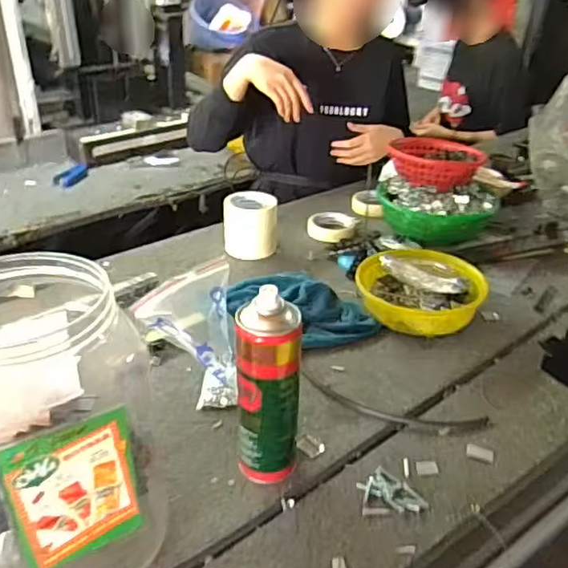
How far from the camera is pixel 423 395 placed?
31.66 inches

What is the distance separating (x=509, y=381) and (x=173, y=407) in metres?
0.47

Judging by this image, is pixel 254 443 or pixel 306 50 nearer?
pixel 254 443

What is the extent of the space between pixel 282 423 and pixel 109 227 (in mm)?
1547

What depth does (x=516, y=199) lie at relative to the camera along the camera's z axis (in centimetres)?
149.1

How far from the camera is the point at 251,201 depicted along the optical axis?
1159 millimetres

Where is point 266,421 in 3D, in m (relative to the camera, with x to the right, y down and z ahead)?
(-0.017, 0.141, 0.616)

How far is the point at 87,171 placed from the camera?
1.93 meters

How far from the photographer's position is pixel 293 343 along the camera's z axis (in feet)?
1.97

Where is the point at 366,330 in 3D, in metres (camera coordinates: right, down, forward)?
(0.127, 0.071, 0.921)

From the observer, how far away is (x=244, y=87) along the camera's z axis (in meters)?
1.32

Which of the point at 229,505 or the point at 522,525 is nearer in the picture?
the point at 522,525

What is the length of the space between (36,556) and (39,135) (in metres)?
1.73

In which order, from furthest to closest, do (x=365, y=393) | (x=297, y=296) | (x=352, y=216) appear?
(x=352, y=216)
(x=297, y=296)
(x=365, y=393)

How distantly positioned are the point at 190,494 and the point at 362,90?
121.8 cm

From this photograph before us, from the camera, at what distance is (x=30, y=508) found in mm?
455

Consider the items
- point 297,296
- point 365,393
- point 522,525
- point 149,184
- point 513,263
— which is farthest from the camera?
point 149,184

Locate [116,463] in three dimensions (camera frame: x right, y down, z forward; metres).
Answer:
(-0.133, 0.143, 0.483)

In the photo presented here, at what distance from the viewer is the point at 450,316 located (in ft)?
2.93

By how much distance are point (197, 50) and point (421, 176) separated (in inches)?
63.46

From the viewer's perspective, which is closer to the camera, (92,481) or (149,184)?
(92,481)

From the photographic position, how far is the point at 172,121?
7.105 ft

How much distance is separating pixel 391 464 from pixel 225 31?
7.161 ft
